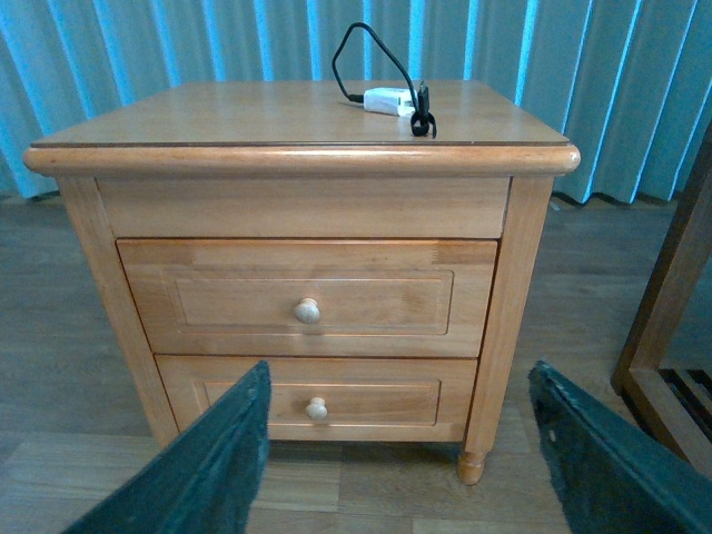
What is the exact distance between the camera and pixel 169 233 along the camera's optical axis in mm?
434

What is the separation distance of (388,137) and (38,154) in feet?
1.012

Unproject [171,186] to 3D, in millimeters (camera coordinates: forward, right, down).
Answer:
(407, -170, -80)

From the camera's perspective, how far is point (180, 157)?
0.381 meters

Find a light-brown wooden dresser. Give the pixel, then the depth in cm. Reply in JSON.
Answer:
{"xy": [302, 221], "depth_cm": 42.3}

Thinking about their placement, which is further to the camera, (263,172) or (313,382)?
(313,382)

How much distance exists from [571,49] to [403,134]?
1.232 meters

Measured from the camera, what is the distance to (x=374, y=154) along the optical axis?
1.234 feet

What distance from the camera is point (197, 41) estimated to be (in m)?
1.340

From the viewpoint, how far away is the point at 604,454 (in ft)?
0.241

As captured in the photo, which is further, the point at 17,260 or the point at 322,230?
the point at 17,260

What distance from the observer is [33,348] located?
3.056ft

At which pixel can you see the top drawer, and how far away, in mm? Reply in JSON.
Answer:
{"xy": [306, 295], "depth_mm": 464}

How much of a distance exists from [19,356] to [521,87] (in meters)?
1.530

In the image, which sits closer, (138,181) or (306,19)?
(138,181)

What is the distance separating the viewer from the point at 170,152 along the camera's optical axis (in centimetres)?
38.1

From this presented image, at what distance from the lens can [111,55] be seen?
1365 millimetres

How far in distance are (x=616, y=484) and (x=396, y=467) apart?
2.161 ft

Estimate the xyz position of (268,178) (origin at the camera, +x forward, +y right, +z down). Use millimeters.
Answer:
(400, -79, -85)
